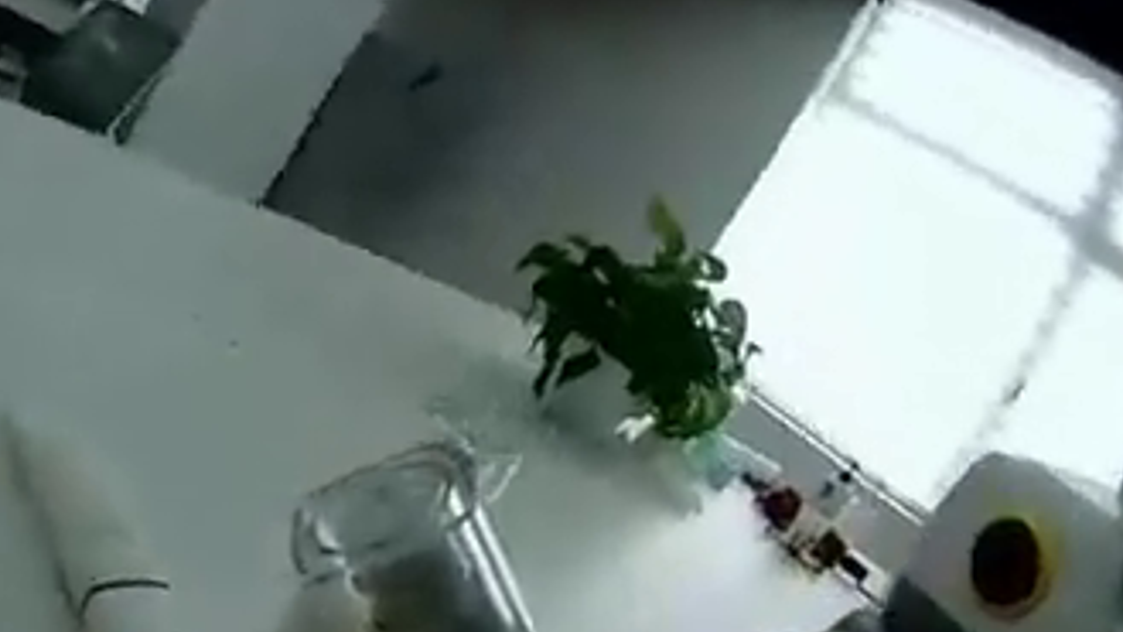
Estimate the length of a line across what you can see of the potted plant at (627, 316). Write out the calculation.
Actual span: about 32.0 cm
Opposite edges: (599, 243), (673, 438)
Span in pixels = sqrt((673 - 599)^2 + (438 - 243)^2) = 209 px
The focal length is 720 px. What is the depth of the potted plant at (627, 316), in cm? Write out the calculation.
Depth = focal length * actual span / span in pixels = 720 * 32.0 / 209 = 110.2 cm
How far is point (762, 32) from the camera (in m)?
2.595
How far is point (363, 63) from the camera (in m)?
3.718
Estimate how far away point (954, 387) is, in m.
2.036
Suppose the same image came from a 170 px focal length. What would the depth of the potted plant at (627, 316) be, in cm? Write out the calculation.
Depth = focal length * actual span / span in pixels = 170 * 32.0 / 209 = 26.0 cm
